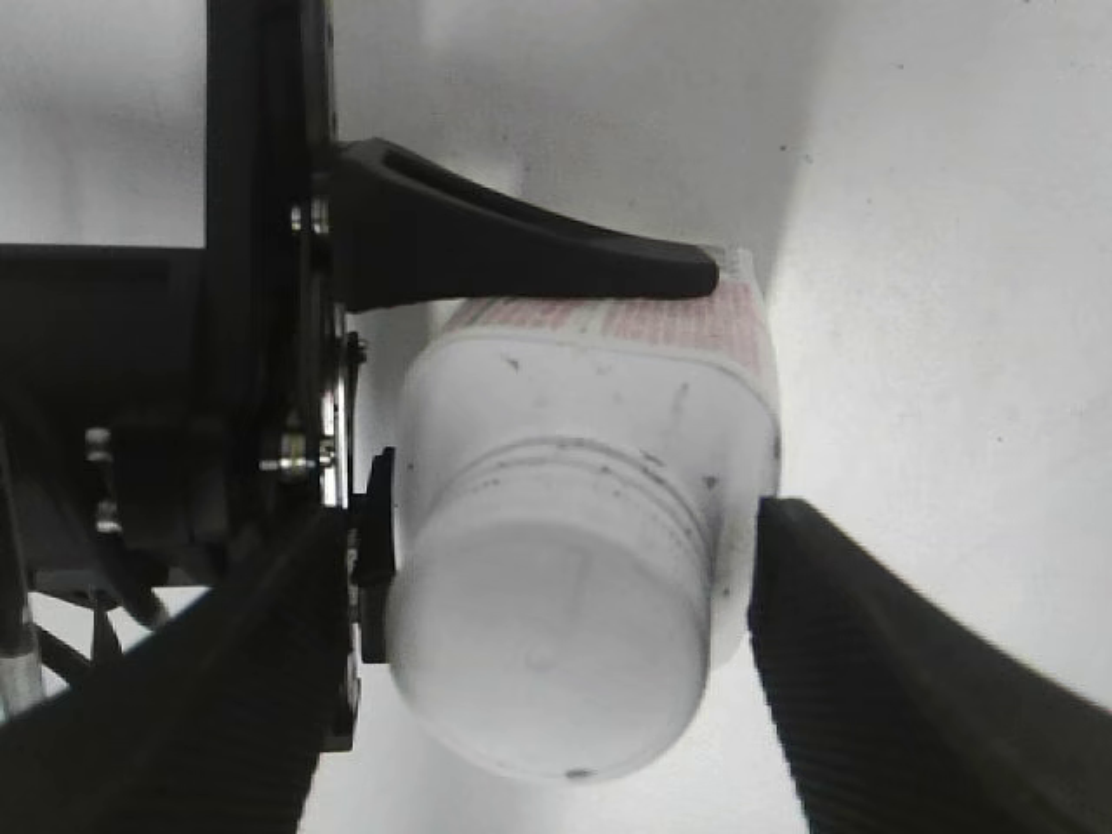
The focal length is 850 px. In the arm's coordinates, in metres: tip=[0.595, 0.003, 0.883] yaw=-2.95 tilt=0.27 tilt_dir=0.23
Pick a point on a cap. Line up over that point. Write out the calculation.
Cap: at (558, 652)
Going straight down, the gripper lands at: (551, 564)
Gap right in the picture ≈ 0.007 m
Gap up in the picture ≈ 0.006 m (measured parallel to the ground, though from here the point appears below the landing spot)
Picture right, in the arm's axes = (cos(yaw), sin(yaw)) = (cos(-2.95), sin(-2.95)) = (-0.982, -0.190)
Picture up, in the arm's axes = (-sin(yaw), cos(yaw)) = (0.190, -0.982)
Move = gap right × picture right + gap up × picture up = 0.007 × (-0.982, -0.190) + 0.006 × (0.190, -0.982) = (-0.006, -0.007) m
New position = tip + move = (0.595, 0.003) + (-0.006, -0.007) = (0.589, -0.004) m
Distance to move = √((-0.006)² + (-0.007)²) = 0.009 m
Lined up to begin with (within 0.02 m)? 0.009 < 0.02, so yes
